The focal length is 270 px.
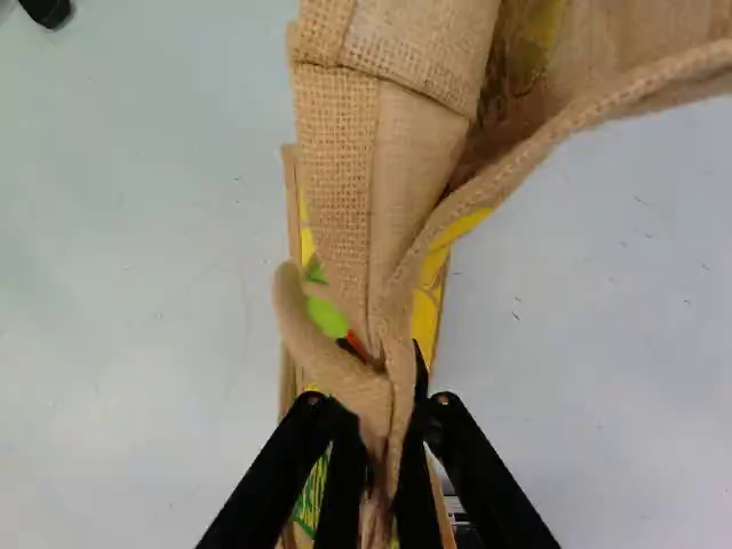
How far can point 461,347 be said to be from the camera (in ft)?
1.871

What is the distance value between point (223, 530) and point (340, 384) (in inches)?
2.18

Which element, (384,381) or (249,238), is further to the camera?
(249,238)

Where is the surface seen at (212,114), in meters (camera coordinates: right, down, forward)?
(-0.290, -0.305, 0.483)

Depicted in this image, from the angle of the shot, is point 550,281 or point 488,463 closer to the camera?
point 488,463

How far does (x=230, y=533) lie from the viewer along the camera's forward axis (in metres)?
0.078

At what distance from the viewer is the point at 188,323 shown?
56.7cm

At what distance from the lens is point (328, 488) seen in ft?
0.296

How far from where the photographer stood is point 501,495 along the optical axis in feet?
0.283

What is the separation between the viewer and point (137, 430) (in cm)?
62.1

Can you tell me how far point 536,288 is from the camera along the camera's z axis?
1.785 ft

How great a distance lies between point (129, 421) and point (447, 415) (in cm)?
81.6

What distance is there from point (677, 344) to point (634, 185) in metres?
0.361

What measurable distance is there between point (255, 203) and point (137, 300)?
1.065 feet

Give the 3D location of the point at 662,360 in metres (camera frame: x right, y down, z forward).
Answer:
(0.625, 0.163, 0.575)

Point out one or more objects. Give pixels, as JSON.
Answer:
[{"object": "bag", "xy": [341, 172]}]

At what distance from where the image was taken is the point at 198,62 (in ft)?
1.527

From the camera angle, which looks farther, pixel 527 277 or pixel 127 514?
pixel 127 514
